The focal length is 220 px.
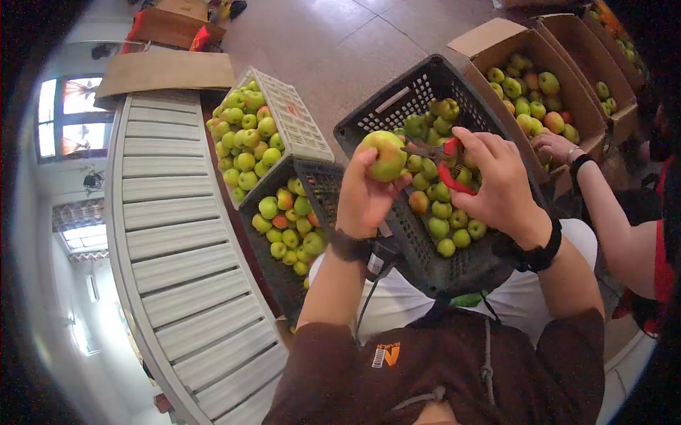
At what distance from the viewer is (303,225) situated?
2.490ft

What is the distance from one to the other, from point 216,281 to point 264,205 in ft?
1.407

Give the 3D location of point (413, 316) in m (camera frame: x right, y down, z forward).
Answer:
(0.137, 0.211, 0.410)

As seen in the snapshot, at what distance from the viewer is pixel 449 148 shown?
0.732ft

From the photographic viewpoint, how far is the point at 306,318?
1.104 feet

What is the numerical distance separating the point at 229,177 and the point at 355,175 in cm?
66.8

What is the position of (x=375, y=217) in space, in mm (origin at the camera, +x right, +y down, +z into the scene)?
(36, 2, 290)

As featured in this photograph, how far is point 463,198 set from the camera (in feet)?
0.740

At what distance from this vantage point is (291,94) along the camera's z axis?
0.897 meters

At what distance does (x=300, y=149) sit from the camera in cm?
68.9

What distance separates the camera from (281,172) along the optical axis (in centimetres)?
67.8

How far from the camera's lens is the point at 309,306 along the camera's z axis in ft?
1.093

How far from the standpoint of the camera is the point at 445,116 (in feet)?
1.768

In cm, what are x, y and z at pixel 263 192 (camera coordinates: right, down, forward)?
(-30.3, -8.5, 73.7)

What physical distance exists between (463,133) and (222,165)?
84.9cm
